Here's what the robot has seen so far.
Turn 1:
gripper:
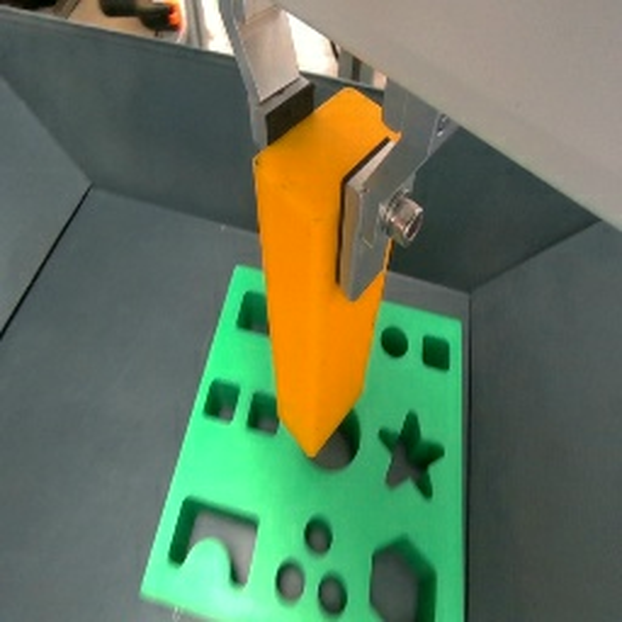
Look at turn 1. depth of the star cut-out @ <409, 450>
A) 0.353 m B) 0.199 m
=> A)
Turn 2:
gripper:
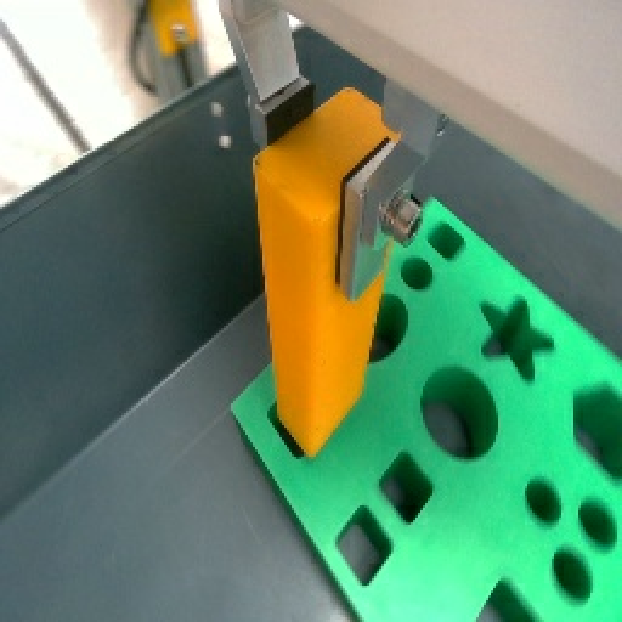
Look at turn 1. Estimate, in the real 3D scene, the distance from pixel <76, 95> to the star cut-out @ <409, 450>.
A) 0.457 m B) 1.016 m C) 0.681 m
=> A)
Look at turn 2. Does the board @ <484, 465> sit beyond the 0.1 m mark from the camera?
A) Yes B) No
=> A)
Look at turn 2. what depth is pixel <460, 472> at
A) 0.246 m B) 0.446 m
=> A)
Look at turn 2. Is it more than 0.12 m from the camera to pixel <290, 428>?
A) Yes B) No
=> A)
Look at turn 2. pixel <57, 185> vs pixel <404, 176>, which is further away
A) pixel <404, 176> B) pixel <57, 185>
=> B)
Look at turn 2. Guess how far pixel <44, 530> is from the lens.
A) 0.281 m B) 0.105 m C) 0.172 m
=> A)
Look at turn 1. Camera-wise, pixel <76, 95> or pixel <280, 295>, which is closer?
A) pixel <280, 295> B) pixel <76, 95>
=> A)
